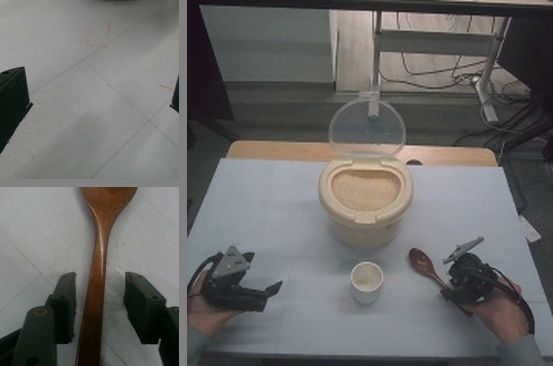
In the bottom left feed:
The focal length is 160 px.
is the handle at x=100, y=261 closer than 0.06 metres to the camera No.
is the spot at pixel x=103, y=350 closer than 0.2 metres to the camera Yes.
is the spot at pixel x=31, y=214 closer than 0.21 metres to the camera Yes.
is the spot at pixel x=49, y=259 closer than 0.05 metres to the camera No.
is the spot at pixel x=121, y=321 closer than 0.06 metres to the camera No.
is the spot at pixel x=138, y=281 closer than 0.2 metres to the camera Yes.
